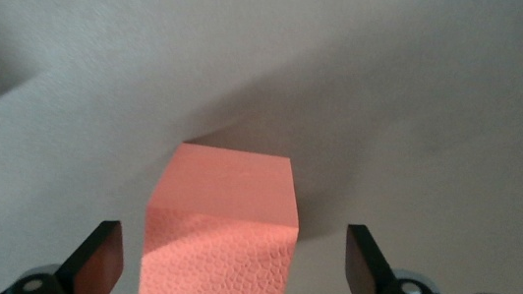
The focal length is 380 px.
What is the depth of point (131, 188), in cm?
21.1
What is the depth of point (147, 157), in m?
0.206
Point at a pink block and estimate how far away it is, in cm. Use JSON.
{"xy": [223, 226], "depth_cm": 14.6}
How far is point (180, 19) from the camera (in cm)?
18.4
